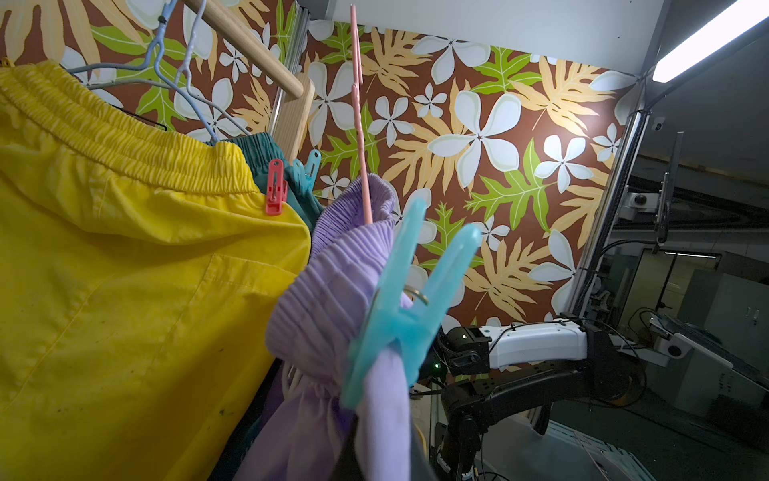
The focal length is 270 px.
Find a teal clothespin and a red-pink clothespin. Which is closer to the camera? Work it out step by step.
Teal clothespin: pixel (313, 166), depth: about 27.8 cm
Red-pink clothespin: pixel (275, 187), depth: about 23.9 cm
Comparison: 23.9 < 27.8
Answer: red-pink clothespin
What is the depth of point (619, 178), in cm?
69.7
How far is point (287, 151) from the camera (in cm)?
48.0
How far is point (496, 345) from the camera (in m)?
0.481
